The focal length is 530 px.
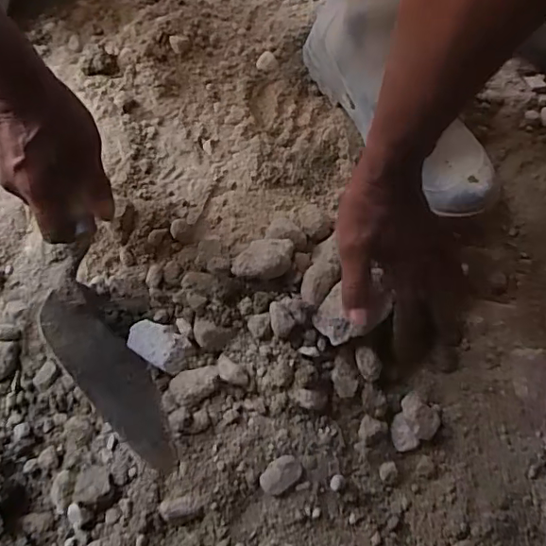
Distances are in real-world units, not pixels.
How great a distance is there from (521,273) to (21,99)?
435 millimetres

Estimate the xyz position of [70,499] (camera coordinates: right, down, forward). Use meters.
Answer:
(-0.152, 0.170, 0.397)

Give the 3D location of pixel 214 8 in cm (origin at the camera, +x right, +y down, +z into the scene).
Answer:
(-6.3, -28.7, 57.3)

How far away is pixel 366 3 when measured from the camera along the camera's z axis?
429mm

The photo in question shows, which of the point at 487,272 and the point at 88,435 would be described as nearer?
the point at 88,435

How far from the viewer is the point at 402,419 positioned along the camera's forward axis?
432mm

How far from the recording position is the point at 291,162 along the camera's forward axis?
0.52 meters

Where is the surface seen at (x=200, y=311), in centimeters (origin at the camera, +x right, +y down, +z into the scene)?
(-6.1, 3.2, 44.6)

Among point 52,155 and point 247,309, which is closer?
point 52,155

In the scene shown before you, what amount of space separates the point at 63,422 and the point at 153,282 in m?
0.14

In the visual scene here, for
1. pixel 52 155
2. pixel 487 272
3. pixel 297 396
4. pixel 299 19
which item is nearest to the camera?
pixel 52 155

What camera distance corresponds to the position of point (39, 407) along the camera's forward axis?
429mm

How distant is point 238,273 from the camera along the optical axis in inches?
17.29

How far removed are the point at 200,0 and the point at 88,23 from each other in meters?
0.12

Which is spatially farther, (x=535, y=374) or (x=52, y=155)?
(x=535, y=374)

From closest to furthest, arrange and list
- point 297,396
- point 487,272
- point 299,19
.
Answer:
point 297,396 < point 487,272 < point 299,19

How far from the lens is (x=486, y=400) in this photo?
444 millimetres

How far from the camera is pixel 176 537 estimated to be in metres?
0.41

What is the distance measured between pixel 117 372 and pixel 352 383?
7.47 inches

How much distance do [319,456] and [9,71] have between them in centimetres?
35.7

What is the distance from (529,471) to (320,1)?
50.6cm

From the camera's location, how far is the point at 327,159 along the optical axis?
0.53m

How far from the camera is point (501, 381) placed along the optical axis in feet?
1.46
